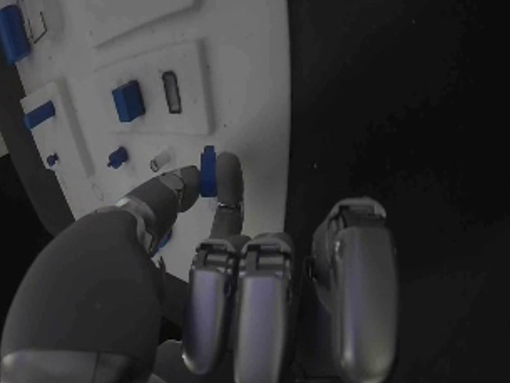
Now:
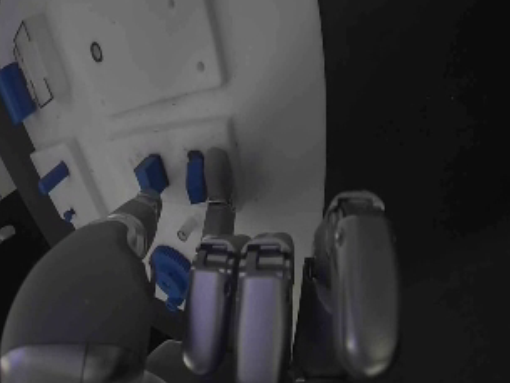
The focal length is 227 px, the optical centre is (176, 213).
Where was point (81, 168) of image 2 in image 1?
[66, 107]
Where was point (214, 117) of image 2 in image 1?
[188, 40]
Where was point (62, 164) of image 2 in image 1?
[49, 103]
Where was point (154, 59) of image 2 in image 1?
out of view
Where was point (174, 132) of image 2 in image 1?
[151, 56]
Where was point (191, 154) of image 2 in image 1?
[165, 77]
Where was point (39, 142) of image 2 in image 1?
[29, 86]
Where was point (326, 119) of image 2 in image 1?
[292, 42]
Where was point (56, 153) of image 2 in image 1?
[44, 92]
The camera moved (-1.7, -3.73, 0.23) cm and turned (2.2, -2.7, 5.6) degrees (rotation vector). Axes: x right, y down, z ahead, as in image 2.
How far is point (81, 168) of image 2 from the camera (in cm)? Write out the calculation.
Match in image 1: (66, 107)
Lens distortion: too large to triangulate
Depth ≈ 24.4 cm
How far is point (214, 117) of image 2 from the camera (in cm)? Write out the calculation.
Match in image 1: (188, 40)
Lens distortion: too large to triangulate
Depth ≈ 12.6 cm
